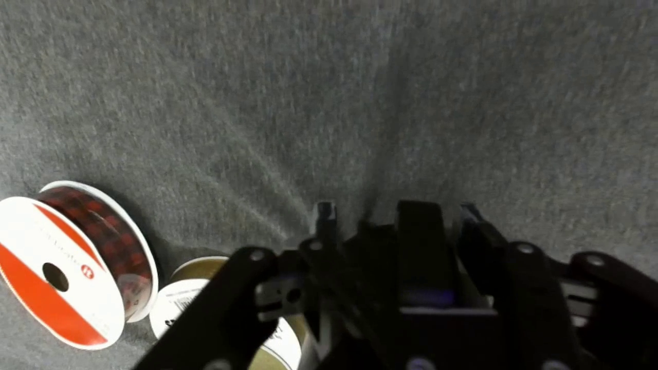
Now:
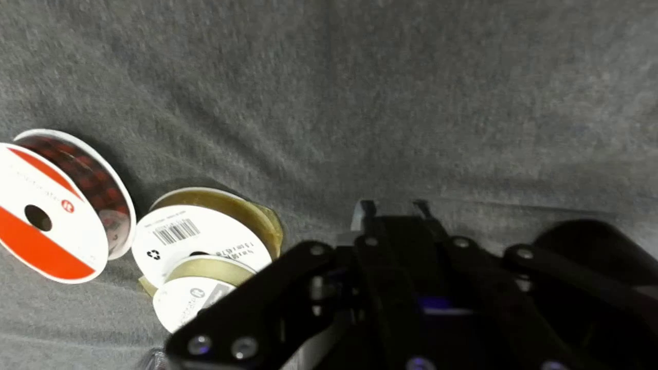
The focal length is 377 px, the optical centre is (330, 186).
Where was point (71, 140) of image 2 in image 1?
[101, 196]
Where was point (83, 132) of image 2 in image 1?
[115, 188]
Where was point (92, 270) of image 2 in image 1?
[105, 339]
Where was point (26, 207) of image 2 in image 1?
[45, 265]
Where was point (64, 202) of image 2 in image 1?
[83, 267]
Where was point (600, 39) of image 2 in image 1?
out of view
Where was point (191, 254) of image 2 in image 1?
hidden
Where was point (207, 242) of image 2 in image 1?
hidden
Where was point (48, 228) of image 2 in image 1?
[65, 288]
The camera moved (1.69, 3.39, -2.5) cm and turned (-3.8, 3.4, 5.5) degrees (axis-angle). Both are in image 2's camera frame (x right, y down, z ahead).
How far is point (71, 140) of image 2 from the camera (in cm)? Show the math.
Match in image 1: (101, 196)
Lens distortion: small
Corrected for the turn = (101, 196) rotated by (3.8, -3.4, -5.5) degrees = (71, 195)
Parallax in y = 195 - 140 = 55 px
Pixels from centre = 195 - 186 = 9 px
Depth = (focal length × move down - pixels from centre × move ahead) / parallax = (377 × 3.39 - 9 × (-2.5)) / 55 = (1278.03 - (-22.5)) / 55 = 1300.53 / 55 = 23.6 cm
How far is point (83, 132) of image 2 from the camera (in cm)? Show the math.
Match in image 1: (115, 188)
Lens distortion: small
Corrected for the turn = (115, 188) rotated by (3.8, -3.4, -5.5) degrees = (84, 185)
Parallax in y = 185 - 132 = 53 px
Pixels from centre = 185 - 186 = -1 px
Depth = (focal length × move down - pixels from centre × move ahead) / parallax = (377 × 3.39 - (-1) × (-2.5)) / 53 = (1278.03 - 2.5) / 53 = 1275.53 / 53 = 24.1 cm
